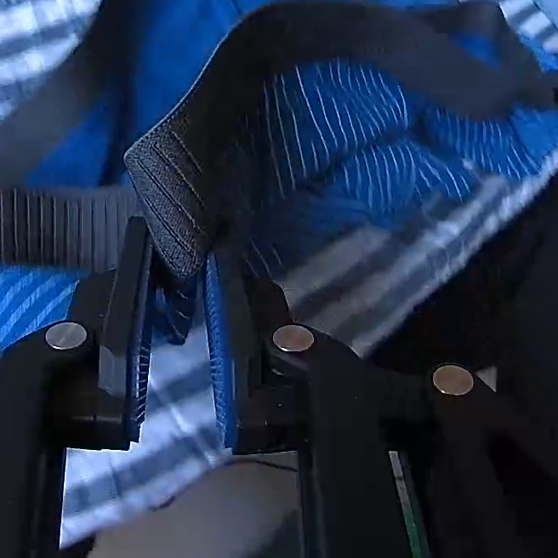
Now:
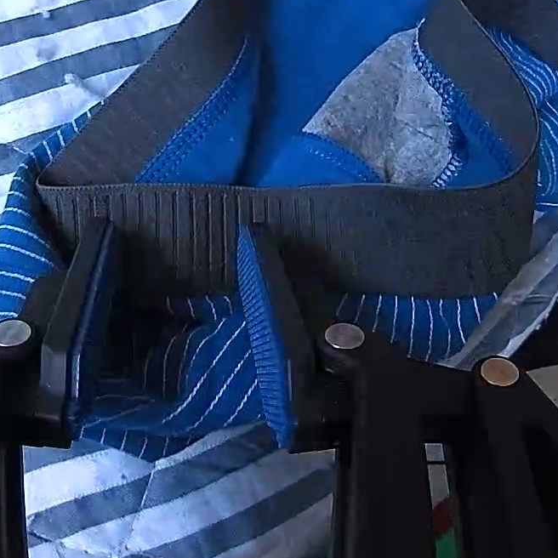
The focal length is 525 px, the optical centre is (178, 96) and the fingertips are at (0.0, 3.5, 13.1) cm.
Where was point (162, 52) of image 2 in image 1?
[39, 90]
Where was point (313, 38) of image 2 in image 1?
[174, 72]
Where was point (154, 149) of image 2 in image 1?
[26, 169]
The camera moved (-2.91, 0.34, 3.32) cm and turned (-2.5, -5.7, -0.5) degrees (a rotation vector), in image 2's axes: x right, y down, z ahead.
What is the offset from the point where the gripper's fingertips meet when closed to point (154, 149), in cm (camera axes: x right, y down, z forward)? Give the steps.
In image 1: (26, 169)
Lens distortion: too large to triangulate
Depth ≈ 14.6 cm
Right of the camera = (x - centre x) · depth / focal length = (154 - 178) · 14.6 / 525 = -0.7 cm
Down from the camera = (y - centre y) · depth / focal length = (149 - 96) · 14.6 / 525 = 1.5 cm
From the fingertips = (right, down, depth) - fingertips = (-0.7, 1.5, 14.6) - (0.0, 3.5, 13.1) = (-0.7, -2.0, 1.5) cm
Between the fingers? no
